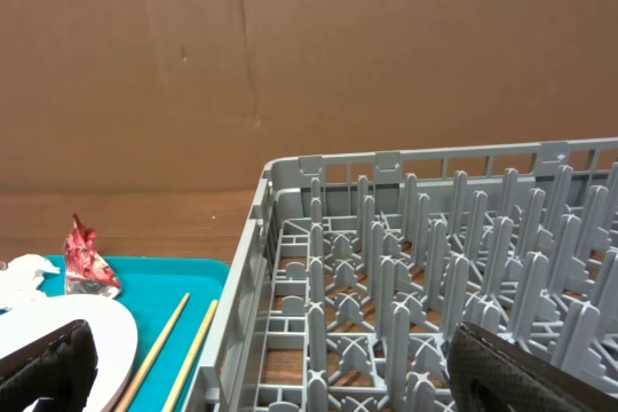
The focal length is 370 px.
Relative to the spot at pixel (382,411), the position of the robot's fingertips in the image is higher.
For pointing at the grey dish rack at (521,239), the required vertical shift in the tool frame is down.
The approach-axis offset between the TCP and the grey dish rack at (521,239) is 263 mm.
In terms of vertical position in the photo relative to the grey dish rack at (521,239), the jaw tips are further down.
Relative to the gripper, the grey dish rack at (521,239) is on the right.
